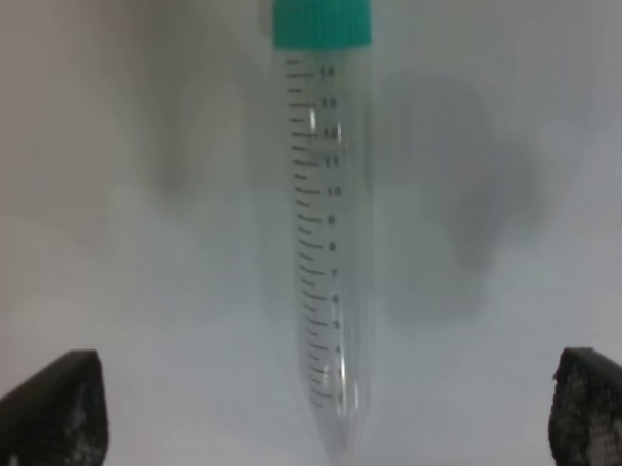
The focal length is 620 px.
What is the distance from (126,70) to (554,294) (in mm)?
117

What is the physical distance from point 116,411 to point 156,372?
1.6 cm

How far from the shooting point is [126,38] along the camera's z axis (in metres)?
0.146

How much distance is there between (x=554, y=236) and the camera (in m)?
0.152

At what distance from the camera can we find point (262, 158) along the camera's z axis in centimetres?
15.1

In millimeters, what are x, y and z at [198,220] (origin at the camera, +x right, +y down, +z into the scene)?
(-28, -3, 154)

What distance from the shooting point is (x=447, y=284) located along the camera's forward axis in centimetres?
15.5

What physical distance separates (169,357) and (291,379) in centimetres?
3.2

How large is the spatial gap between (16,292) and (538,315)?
13.1cm

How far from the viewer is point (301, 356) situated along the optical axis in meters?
0.161

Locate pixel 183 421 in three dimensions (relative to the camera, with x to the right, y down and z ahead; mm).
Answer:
(-34, 50, 165)

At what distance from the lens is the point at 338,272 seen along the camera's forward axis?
15.5 centimetres

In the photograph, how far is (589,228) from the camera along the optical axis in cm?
15.2

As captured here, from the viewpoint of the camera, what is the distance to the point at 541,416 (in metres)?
0.162
